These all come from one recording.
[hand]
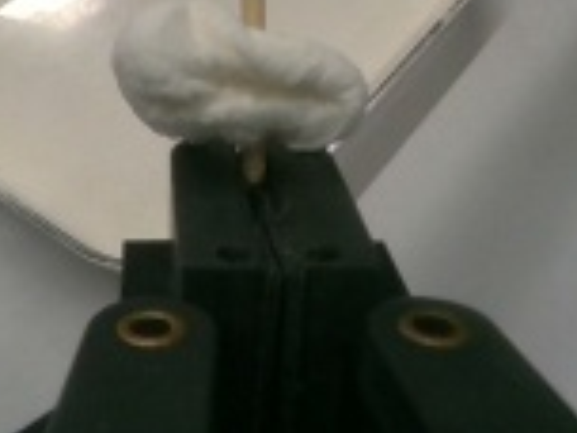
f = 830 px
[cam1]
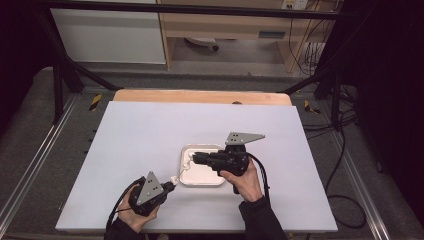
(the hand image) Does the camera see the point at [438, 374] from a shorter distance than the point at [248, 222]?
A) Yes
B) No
A
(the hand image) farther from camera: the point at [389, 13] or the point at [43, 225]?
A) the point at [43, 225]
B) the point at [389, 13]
B
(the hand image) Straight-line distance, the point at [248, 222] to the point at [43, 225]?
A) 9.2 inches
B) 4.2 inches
B
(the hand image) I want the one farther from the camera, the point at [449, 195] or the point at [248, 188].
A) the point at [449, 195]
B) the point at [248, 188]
A
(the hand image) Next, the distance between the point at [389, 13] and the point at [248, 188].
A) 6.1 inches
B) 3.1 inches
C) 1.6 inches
A
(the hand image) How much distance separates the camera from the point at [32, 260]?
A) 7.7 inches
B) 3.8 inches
A
